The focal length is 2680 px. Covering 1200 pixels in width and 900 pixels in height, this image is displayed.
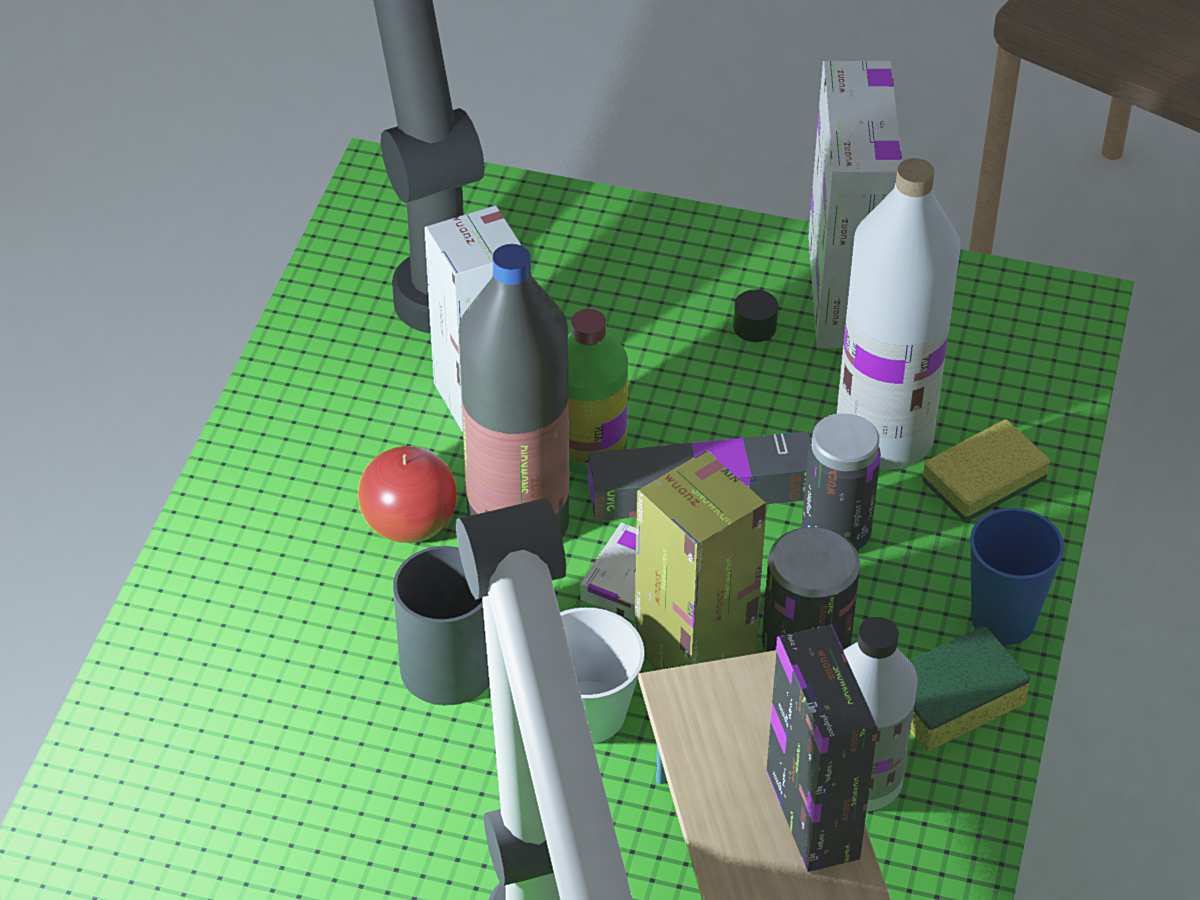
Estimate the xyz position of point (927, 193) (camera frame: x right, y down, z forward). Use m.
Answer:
(0.265, -0.208, 2.174)

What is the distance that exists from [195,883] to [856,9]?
208.5 centimetres

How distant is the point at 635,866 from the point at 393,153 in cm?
67.6

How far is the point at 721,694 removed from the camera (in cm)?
206.6

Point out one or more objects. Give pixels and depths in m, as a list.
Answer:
- bottle (515, 391): 2.148 m
- cup (1012, 571): 2.247 m

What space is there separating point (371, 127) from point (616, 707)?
1.653 m

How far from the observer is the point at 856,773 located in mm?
1879

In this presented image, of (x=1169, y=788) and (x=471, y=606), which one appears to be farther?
(x=1169, y=788)

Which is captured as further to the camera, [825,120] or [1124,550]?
[1124,550]

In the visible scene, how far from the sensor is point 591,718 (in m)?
2.127

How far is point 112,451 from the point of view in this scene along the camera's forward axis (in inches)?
126.45

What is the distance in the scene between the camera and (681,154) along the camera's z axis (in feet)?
11.756

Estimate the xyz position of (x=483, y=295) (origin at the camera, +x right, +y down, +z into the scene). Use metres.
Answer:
(-0.092, -0.122, 2.126)

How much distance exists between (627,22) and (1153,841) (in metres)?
1.486

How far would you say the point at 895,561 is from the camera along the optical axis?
2.297m

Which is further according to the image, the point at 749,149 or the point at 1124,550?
the point at 749,149

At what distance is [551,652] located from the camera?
1.697 metres

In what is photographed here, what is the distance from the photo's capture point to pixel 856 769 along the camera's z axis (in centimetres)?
187.6
